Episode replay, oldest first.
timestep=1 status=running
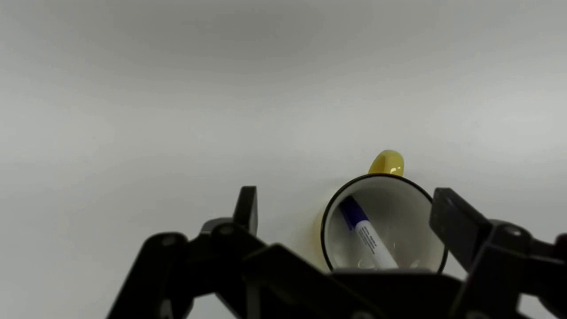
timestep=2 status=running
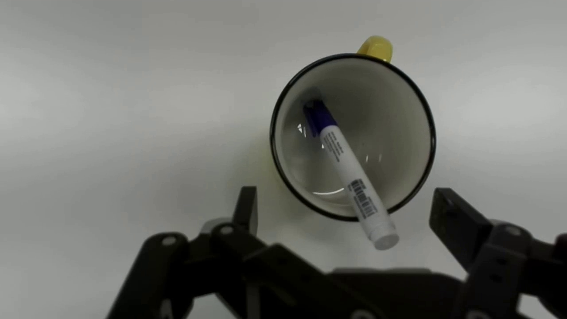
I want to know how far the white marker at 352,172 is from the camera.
about 7.2 inches

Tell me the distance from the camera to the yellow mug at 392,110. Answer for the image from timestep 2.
about 8.2 inches

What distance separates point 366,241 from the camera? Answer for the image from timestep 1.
about 10.4 inches

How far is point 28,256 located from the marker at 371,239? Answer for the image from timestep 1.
about 12.4 inches

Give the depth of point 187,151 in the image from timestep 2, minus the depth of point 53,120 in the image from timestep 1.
-3.2 inches

